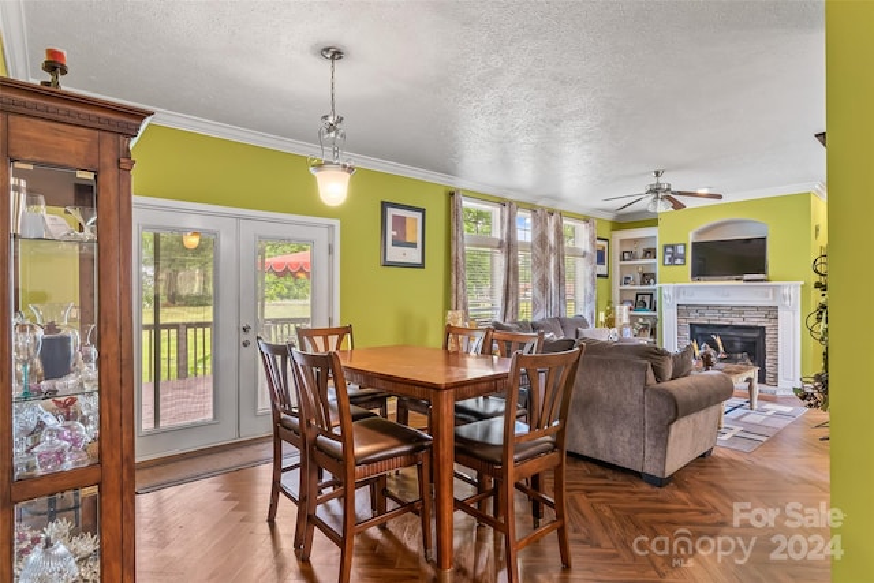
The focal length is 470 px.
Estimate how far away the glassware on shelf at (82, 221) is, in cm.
152.2
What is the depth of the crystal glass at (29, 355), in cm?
145.5
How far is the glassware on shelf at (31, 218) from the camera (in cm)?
148.1
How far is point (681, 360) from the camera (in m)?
3.37
